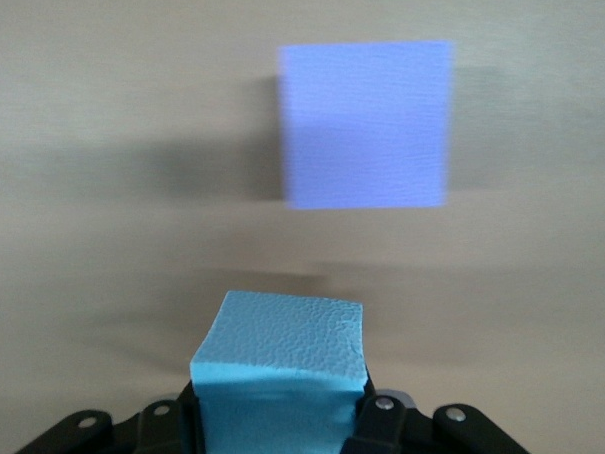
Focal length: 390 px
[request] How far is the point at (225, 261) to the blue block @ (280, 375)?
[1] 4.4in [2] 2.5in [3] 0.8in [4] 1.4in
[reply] [1] 4.4in
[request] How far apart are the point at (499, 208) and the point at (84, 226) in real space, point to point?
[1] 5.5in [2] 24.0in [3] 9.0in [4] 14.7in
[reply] [3] 9.0in
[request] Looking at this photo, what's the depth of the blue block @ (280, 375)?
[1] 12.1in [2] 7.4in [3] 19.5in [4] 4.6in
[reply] [4] 4.6in
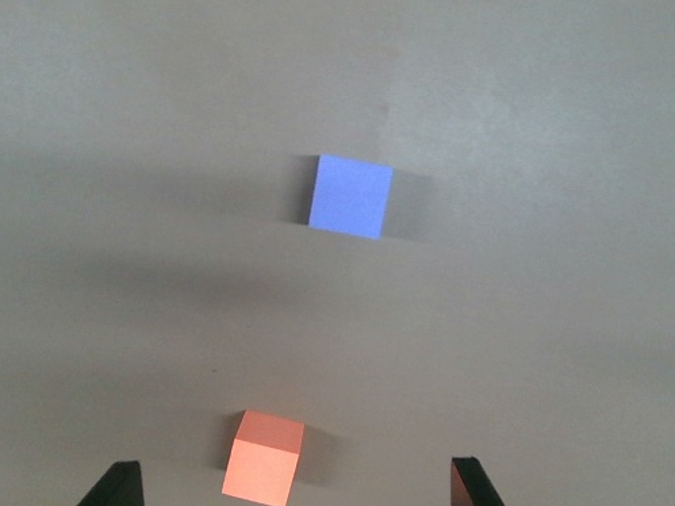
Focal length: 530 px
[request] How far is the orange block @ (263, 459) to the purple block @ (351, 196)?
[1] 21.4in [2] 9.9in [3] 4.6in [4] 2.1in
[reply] [2] 9.9in
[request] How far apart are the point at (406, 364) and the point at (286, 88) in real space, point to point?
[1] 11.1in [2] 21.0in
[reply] [1] 11.1in
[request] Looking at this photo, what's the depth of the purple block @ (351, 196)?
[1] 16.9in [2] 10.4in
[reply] [1] 16.9in
